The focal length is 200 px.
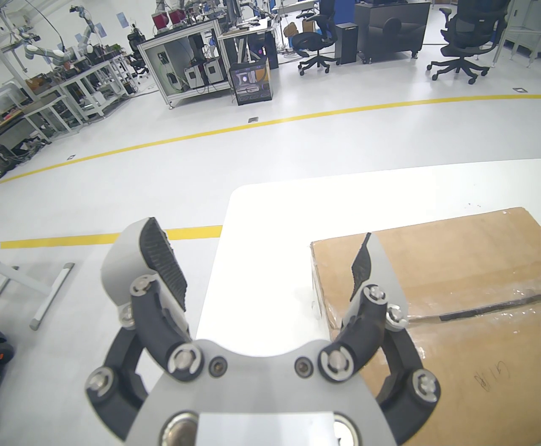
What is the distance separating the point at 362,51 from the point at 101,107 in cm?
469.7

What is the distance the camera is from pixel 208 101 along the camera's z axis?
2986 millimetres

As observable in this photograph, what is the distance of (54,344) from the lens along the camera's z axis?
1.068m

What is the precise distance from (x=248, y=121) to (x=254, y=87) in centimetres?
58.1

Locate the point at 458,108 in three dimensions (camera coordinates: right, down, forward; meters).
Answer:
(1.888, -1.121, 1.779)

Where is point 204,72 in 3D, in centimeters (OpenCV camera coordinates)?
(-81.1, -214.3, 273.5)

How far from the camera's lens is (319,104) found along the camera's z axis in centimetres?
225.7

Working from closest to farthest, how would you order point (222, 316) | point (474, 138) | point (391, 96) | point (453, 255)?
1. point (453, 255)
2. point (222, 316)
3. point (474, 138)
4. point (391, 96)

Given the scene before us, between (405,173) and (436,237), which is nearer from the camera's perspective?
(436,237)

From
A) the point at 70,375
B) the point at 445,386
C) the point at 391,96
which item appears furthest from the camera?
the point at 391,96

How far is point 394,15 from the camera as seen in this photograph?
237.1cm

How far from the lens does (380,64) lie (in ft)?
9.054

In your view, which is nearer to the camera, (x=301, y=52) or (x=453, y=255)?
(x=453, y=255)

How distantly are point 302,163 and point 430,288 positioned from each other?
5.084 ft

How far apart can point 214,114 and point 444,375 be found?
303.5 cm

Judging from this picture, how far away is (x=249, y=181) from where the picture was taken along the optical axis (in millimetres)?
1632

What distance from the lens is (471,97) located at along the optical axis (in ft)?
6.117

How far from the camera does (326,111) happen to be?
213.2 centimetres

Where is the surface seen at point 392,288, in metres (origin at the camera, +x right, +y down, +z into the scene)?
(0.059, 0.029, 0.090)

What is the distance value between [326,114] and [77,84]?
181.91 inches

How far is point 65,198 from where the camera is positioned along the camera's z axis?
6.862 ft

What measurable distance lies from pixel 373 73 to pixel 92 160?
393.4cm

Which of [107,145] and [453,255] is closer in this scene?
[453,255]
